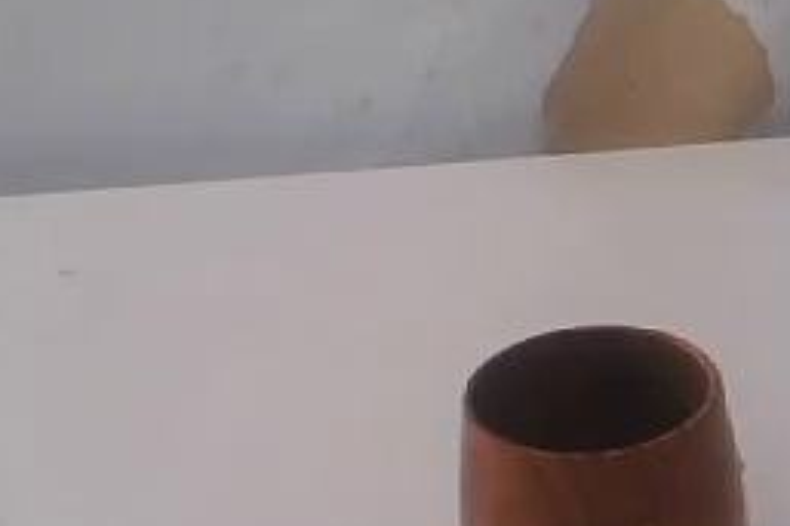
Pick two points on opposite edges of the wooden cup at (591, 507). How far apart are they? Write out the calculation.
True span: about 7.1 cm
Opposite edges: (463, 518), (742, 495)
Span in the image = sqrt((742 - 463)^2 + (518 - 495)^2) = 280 px
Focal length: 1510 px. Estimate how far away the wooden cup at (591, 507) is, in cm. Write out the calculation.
Distance = focal length * true span / span in the image = 1510 * 7.1 / 280 = 38.3 cm
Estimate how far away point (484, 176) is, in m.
0.762
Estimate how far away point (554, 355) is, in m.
0.413
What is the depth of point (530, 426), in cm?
41.4
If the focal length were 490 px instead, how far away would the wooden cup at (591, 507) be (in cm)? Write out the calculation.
Distance = focal length * true span / span in the image = 490 * 7.1 / 280 = 12.4 cm
